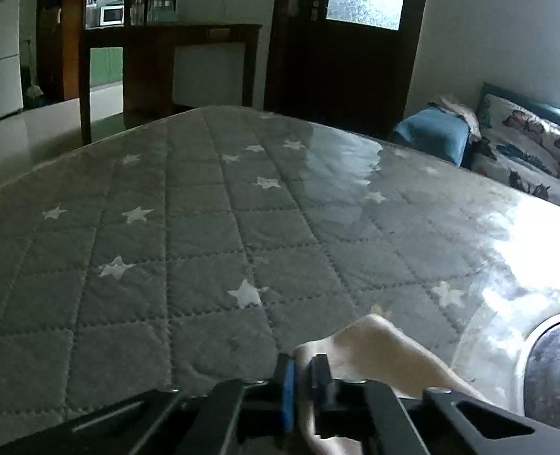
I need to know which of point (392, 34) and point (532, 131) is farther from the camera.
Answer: Point (392, 34).
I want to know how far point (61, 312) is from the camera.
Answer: Roughly 0.20 metres.
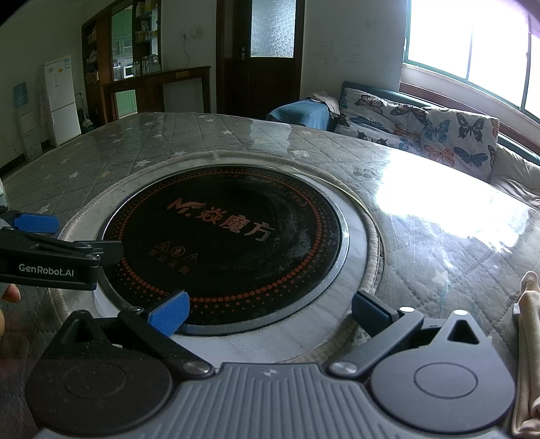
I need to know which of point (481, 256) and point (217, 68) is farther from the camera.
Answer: Point (217, 68).
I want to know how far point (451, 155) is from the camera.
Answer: Roughly 1.25 metres.
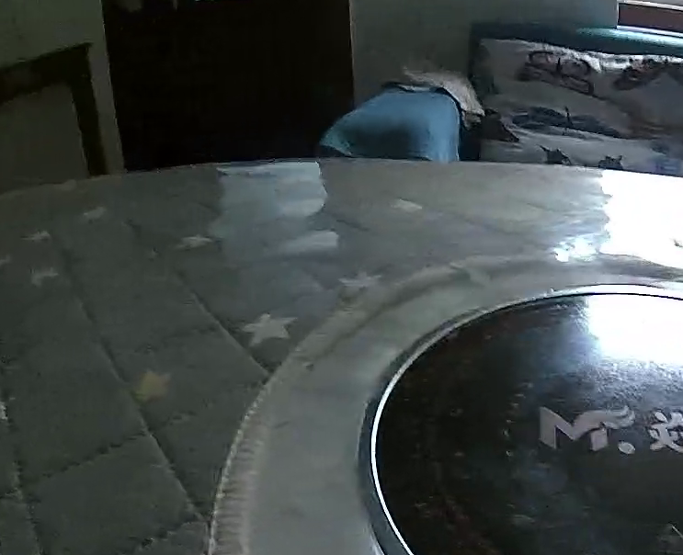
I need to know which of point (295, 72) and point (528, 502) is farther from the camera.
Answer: Point (295, 72).
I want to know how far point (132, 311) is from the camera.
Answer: Roughly 0.35 metres.
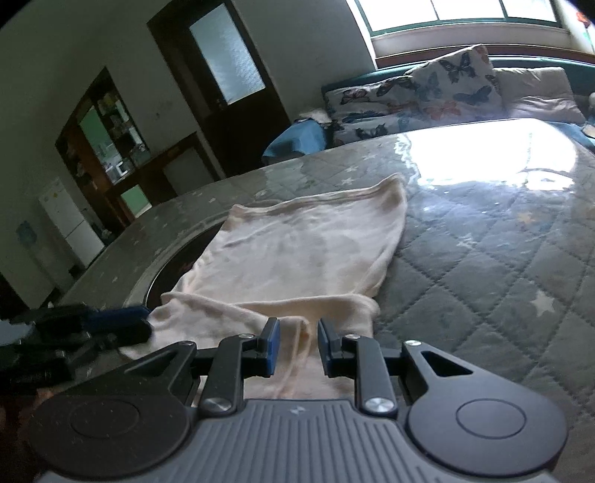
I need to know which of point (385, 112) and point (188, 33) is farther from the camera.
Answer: Point (188, 33).
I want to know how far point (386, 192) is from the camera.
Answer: Roughly 0.32 metres.
